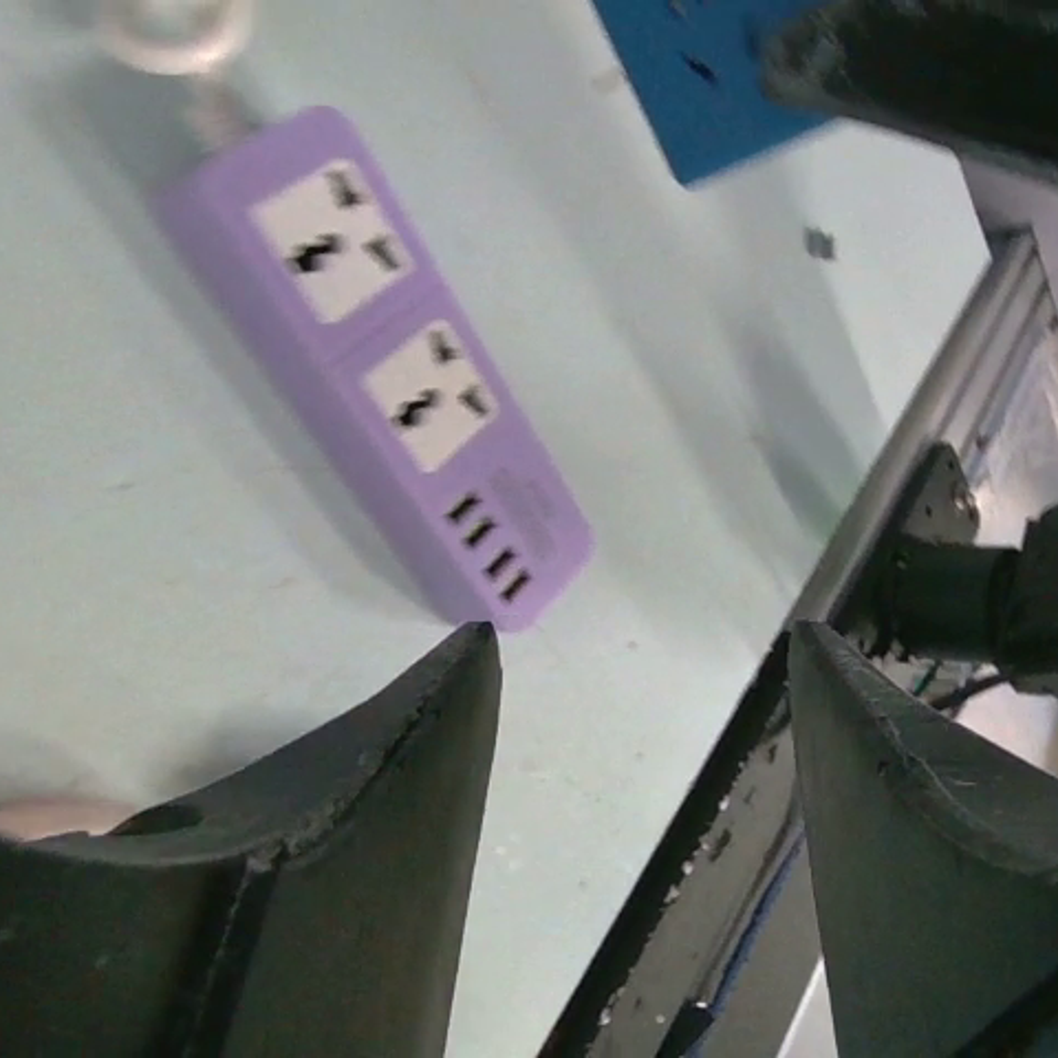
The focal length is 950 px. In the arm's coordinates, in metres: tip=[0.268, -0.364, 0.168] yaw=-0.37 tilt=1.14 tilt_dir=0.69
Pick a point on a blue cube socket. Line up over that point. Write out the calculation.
Blue cube socket: pixel (686, 42)
Where the gripper would land: (218, 609)
Error right in the picture ≈ 0.037 m
Error up in the picture ≈ 0.121 m
Picture right, in the arm's axes = (cos(yaw), sin(yaw)) = (cos(-0.37), sin(-0.37)) = (0.932, -0.362)
Picture up, in the arm's axes = (-sin(yaw), cos(yaw)) = (0.362, 0.932)
Move = error right × picture right + error up × picture up = 0.037 × (0.932, -0.362) + 0.121 × (0.362, 0.932) = (0.078, 0.099) m
New position = tip + move = (0.268, -0.364) + (0.078, 0.099) = (0.346, -0.265) m
Distance to move = √(0.078² + 0.099²) = 0.126 m
Already lined up (within 0.02 m)? 0.126 ≥ 0.02, so no
